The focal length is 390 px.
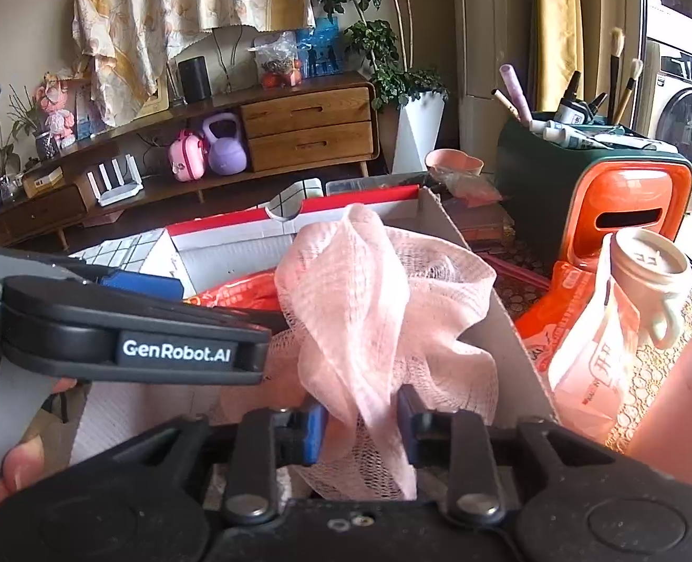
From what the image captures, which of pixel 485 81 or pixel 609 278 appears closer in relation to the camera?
pixel 609 278

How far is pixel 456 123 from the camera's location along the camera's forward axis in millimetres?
1707

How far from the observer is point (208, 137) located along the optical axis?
1.51 meters

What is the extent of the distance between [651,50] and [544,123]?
1.36 m

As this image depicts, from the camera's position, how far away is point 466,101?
148.5cm

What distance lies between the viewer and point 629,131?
1.116 feet

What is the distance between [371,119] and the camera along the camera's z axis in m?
1.49

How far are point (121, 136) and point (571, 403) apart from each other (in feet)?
6.00

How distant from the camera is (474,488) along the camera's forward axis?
0.185 ft

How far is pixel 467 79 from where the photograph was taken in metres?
1.43

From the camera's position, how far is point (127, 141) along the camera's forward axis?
1606 millimetres

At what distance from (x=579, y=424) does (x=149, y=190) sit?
1.87 m

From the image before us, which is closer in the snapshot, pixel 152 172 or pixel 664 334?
pixel 664 334

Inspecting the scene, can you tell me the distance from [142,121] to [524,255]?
1739 mm

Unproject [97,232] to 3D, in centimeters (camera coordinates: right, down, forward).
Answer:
(-128.6, -26.4, 172.3)

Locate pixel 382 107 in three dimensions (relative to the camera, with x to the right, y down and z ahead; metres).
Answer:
(0.141, -0.698, 1.466)

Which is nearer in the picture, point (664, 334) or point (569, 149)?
point (664, 334)

